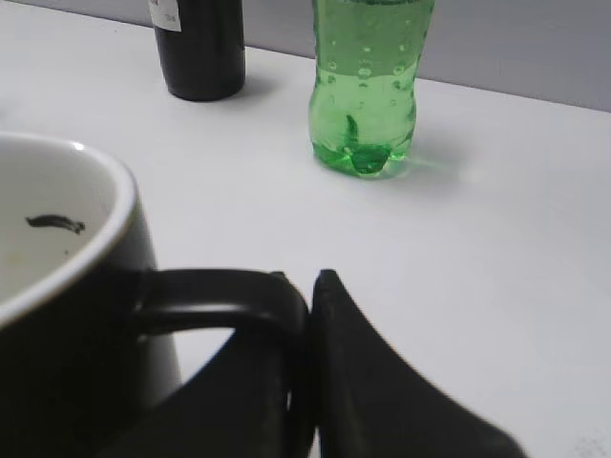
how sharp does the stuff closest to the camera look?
it's pretty blurry and out of focus up close.

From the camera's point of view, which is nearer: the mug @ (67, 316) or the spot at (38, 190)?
mug @ (67, 316)

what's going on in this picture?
a close-up of a dark mug with a white inside on a white surface, with a green see-through bottle and a black cylindrical object behind it.

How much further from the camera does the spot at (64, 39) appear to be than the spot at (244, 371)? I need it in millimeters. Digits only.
360

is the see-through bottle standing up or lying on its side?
standing upright

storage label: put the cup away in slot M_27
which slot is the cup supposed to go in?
slot M_27

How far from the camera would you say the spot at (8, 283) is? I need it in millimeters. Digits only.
123

